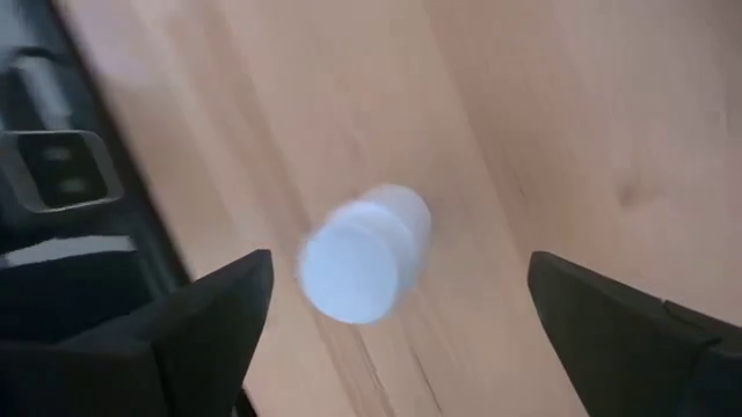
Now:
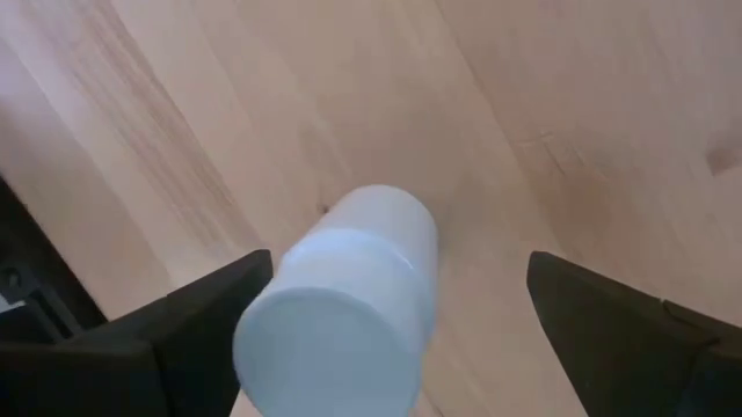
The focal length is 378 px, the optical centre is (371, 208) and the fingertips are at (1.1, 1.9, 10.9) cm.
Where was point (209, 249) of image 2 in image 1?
[269, 217]
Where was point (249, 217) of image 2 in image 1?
[302, 195]
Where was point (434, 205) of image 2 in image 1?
[431, 204]
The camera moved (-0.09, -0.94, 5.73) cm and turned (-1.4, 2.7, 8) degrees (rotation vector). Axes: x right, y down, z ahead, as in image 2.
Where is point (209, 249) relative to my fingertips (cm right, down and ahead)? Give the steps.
In image 1: (269, 217)
Lens distortion: small
With the camera's turn undone = (269, 217) rotated by (1.4, -2.7, -8) degrees = (251, 223)
Disparity in x = 251 - 209 = 42 px
Pixels from centre = 251 - 371 = -120 px
Depth = (focal length * move right - pixels from centre * move ahead) / disparity = (378 * (-0.09) - (-120) * 5.73) / 42 = (-34.02 - (-687.6)) / 42 = 653.58 / 42 = 15.6 cm
Right of the camera = (x - centre x) * depth / focal length = (209 - 371) * 15.6 / 378 = -6.7 cm
Down from the camera = (y - centre y) * depth / focal length = (249 - 208) * 15.6 / 378 = 1.7 cm
From the fingertips = (right, down, depth) - fingertips = (-6.7, 1.7, 15.6) - (1.1, 1.9, 10.9) = (-7.8, -0.2, 4.7) cm
Between the fingers? no
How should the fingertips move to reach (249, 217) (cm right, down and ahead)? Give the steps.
In image 1: (302, 195)
Lens distortion: small
With the camera's turn undone = (302, 195) rotated by (1.4, -2.7, -8) degrees = (282, 197)
Disparity in x = 282 - 249 = 33 px
Pixels from centre = 282 - 371 = -89 px
Depth = (focal length * move right - pixels from centre * move ahead) / disparity = (378 * (-0.09) - (-89) * 5.73) / 33 = (-34.02 - (-509.97)) / 33 = 475.95 / 33 = 14.4 cm
Right of the camera = (x - centre x) * depth / focal length = (249 - 371) * 14.4 / 378 = -4.6 cm
Down from the camera = (y - centre y) * depth / focal length = (217 - 208) * 14.4 / 378 = 0.3 cm
From the fingertips = (right, down, depth) - fingertips = (-4.6, 0.3, 14.4) - (1.1, 1.9, 10.9) = (-5.7, -1.6, 3.5) cm
Between the fingers? no
